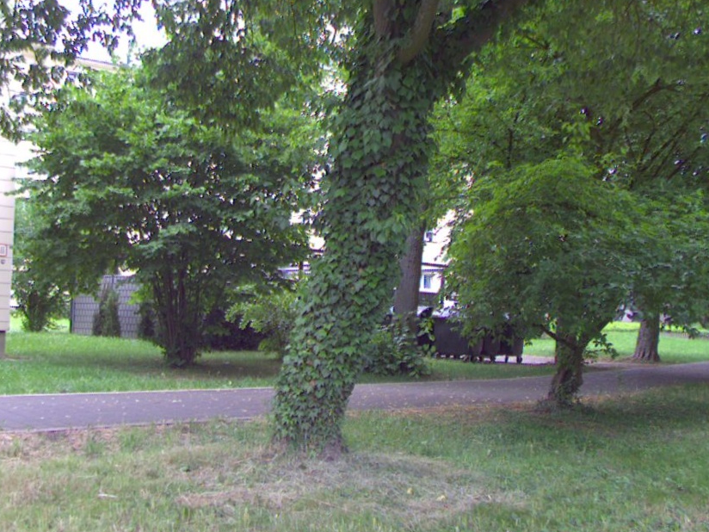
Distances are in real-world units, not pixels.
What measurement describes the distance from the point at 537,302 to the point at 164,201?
311 inches

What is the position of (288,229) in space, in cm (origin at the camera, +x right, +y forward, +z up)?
(-51, 649, 26)

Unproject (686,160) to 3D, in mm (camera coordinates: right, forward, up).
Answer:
(4206, 12280, 1293)

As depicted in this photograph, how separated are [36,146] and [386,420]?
8.91 m

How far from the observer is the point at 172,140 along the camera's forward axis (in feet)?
46.5

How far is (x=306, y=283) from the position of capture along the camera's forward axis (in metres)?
6.58

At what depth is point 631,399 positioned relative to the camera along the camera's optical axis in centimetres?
1437

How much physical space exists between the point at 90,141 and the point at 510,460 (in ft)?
35.4

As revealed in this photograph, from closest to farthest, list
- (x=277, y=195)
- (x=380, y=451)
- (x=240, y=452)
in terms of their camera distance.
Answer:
(x=277, y=195)
(x=240, y=452)
(x=380, y=451)

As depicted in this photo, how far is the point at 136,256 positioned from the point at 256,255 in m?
2.49

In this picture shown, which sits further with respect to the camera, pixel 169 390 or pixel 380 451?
pixel 169 390

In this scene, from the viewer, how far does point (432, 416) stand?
421 inches

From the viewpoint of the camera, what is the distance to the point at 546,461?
7536 millimetres

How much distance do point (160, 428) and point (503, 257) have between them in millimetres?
3655

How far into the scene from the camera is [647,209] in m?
9.95

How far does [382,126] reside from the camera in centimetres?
587

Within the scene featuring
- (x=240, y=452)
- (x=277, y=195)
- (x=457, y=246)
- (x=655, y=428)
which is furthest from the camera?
(x=655, y=428)

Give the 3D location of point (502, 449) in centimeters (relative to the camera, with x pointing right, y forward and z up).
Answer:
(132, 818, -163)

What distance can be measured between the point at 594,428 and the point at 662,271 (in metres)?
1.92

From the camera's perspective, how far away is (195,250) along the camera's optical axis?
48.0 ft

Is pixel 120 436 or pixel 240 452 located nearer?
pixel 240 452

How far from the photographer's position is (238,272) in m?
15.4

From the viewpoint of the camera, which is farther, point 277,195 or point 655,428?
point 655,428
